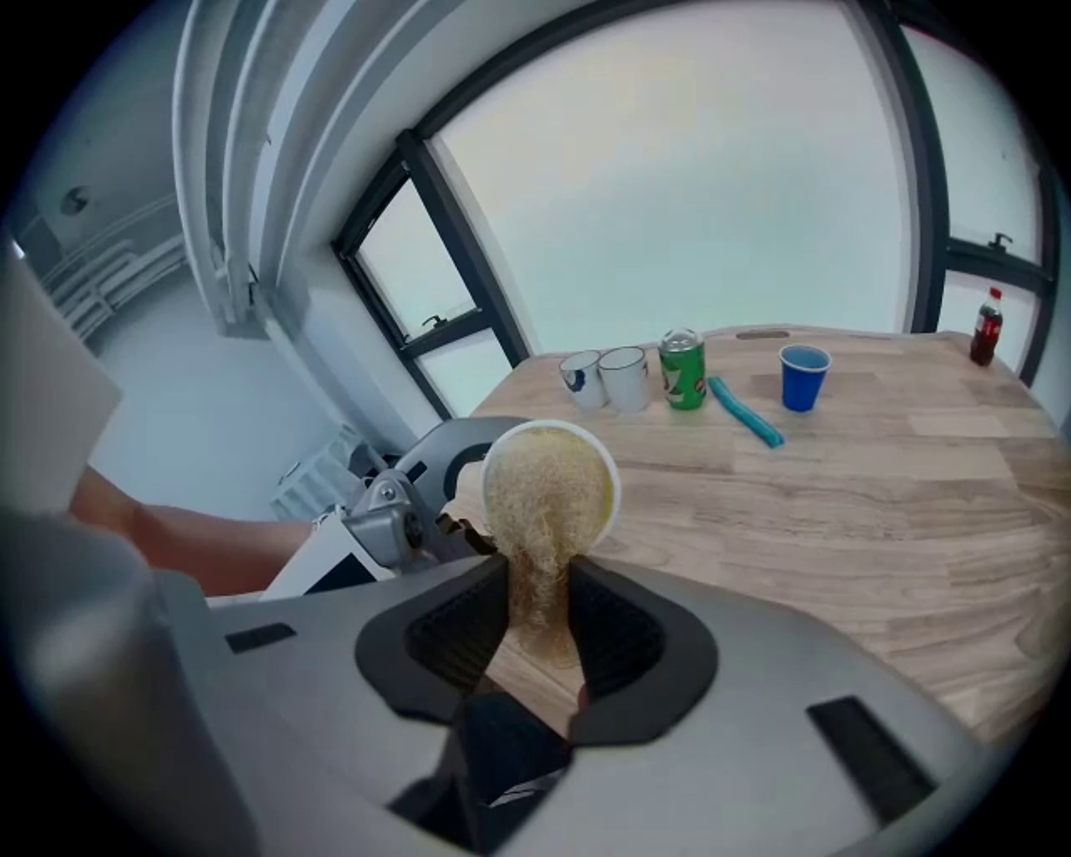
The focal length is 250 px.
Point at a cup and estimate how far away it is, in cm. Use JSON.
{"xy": [623, 367], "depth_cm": 35.5}
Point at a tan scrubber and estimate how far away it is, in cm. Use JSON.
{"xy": [548, 482], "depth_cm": 10.4}
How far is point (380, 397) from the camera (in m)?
1.544
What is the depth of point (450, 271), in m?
1.044
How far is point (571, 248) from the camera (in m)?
0.790
